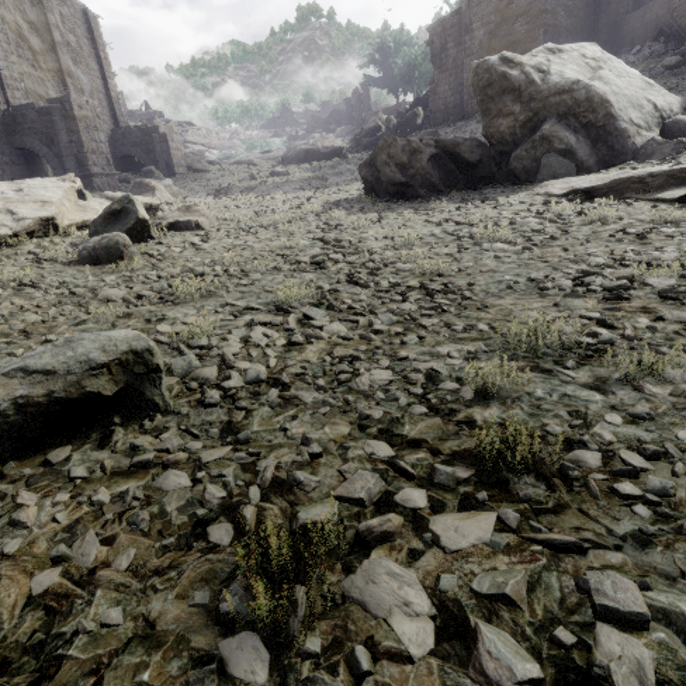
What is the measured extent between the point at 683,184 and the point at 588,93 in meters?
5.04

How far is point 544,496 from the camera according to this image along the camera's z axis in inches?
69.5

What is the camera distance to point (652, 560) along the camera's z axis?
1492mm

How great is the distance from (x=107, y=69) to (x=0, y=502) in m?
32.7

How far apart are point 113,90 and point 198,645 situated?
109 ft

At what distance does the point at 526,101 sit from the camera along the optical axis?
1209 centimetres

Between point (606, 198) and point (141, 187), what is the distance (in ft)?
45.9

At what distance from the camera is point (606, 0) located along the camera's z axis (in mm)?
25105

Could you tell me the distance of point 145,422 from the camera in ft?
7.52

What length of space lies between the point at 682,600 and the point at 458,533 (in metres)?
0.60

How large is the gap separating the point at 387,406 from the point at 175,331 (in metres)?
2.13

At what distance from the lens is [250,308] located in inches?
166

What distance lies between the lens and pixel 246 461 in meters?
2.02

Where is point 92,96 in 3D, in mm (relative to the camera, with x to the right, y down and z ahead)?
(-14559, -14293, 24635)

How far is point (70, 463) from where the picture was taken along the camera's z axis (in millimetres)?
2031

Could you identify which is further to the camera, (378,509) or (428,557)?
(378,509)

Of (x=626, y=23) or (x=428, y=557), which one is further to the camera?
(x=626, y=23)

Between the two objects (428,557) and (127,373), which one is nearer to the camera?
(428,557)

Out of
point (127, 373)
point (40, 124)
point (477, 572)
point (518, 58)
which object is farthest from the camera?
point (40, 124)

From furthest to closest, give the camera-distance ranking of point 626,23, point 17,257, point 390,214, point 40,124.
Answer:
point 626,23
point 40,124
point 390,214
point 17,257

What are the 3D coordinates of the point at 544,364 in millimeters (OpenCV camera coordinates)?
(1194, 128, 2813)

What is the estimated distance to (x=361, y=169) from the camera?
46.2 ft

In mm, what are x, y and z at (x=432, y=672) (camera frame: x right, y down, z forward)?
(222, 841, 1187)
